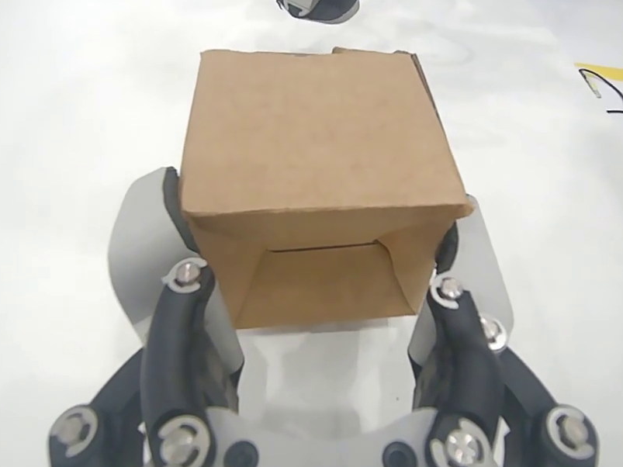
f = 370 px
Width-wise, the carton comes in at 0.076 m.
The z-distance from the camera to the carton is 0.104 m.
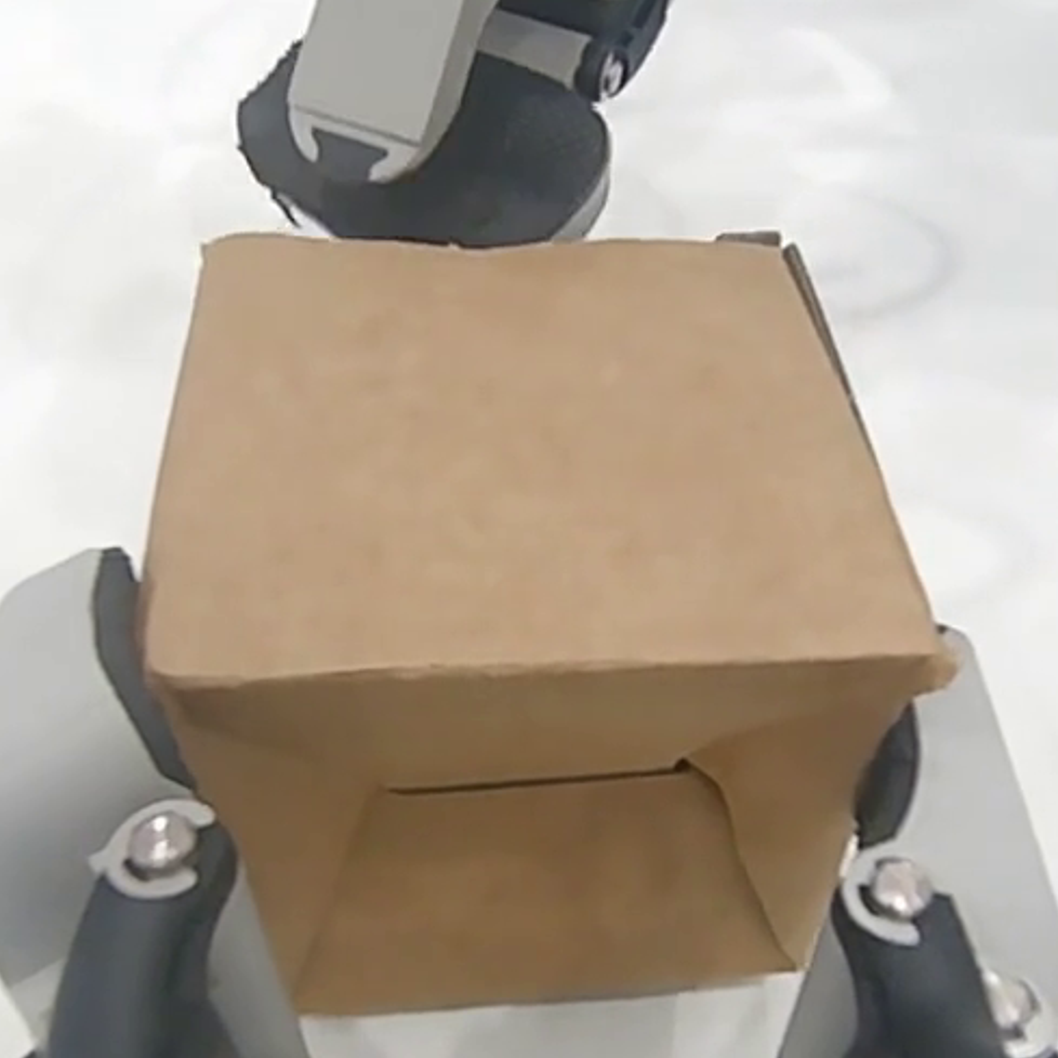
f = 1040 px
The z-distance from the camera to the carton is 0.111 m.
